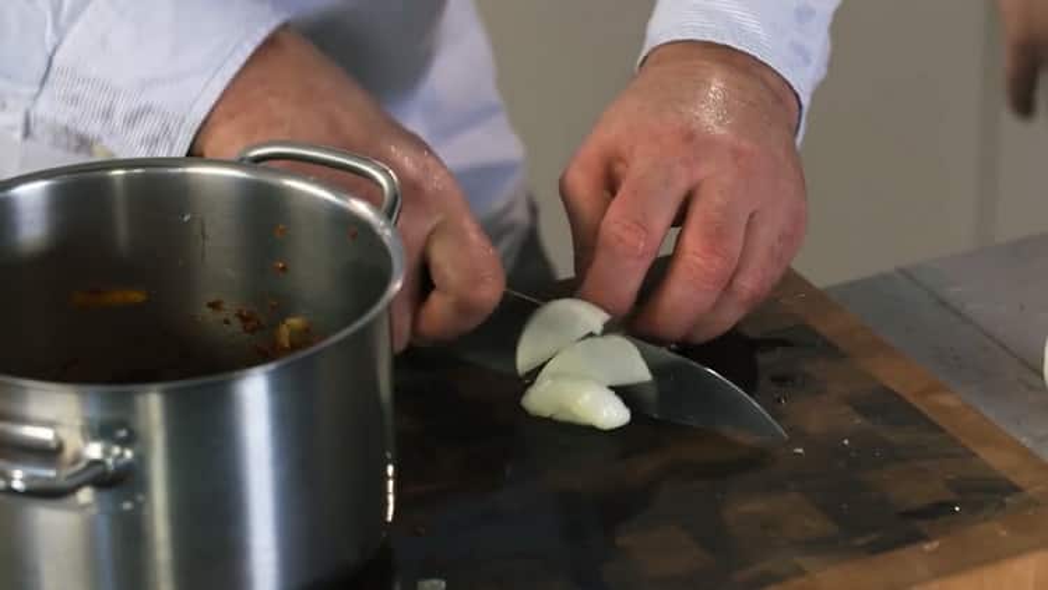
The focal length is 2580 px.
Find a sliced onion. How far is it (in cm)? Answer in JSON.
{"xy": [600, 362], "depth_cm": 142.7}
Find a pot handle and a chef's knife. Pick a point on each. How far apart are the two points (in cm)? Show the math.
Pot handle: at (334, 162), depth ≈ 130.7 cm
Chef's knife: at (650, 399), depth ≈ 142.6 cm
Gap across the image ≈ 20.7 cm
Depth gap = 142.6 - 130.7 = 11.9 cm
Straight-line distance = √(gap across the image² + depth gap²) = √(20.7² + 11.9²) = 23.9 cm
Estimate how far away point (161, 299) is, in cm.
134.9
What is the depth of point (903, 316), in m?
1.58
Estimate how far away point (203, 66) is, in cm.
141.4
